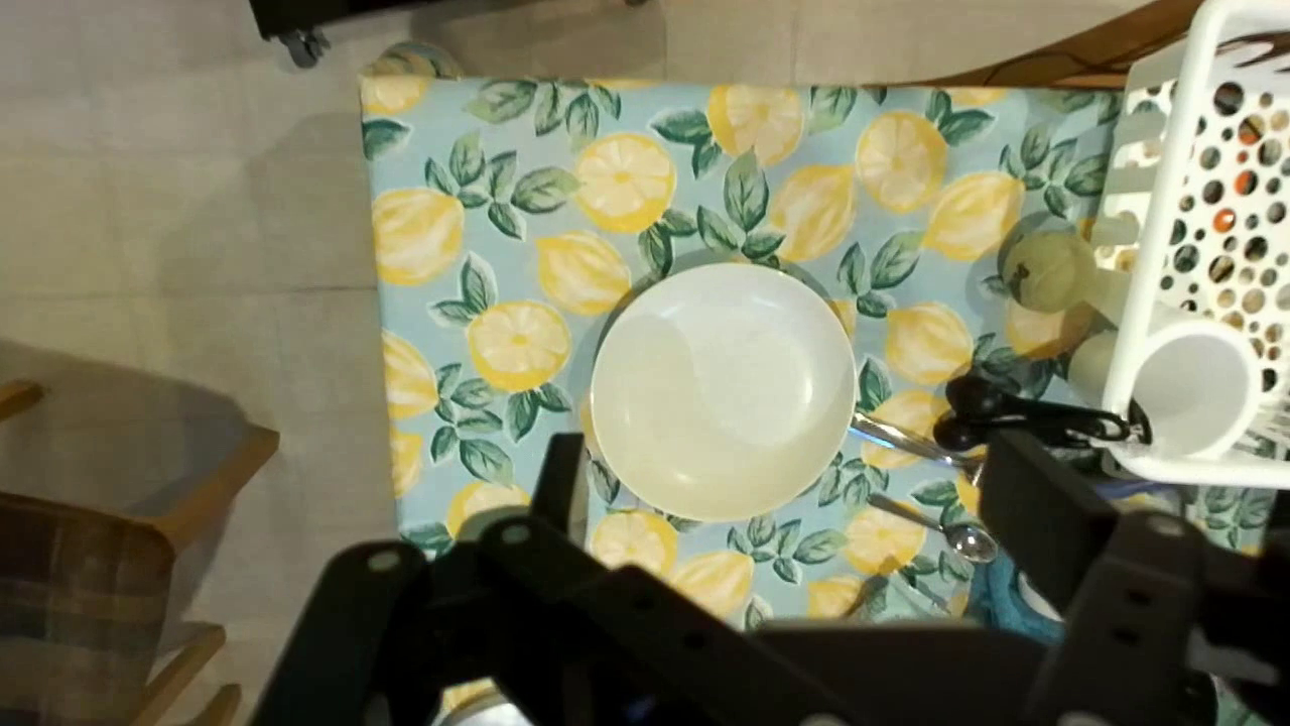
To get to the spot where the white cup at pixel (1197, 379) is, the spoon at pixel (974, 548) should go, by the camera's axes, 14 cm to the right, 16 cm up and 9 cm back.
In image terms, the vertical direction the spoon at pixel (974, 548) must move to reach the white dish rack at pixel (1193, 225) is up.
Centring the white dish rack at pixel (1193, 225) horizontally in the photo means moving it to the left.
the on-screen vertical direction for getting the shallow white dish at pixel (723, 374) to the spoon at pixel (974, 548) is down
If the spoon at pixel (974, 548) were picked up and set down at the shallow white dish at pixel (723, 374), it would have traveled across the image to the left.
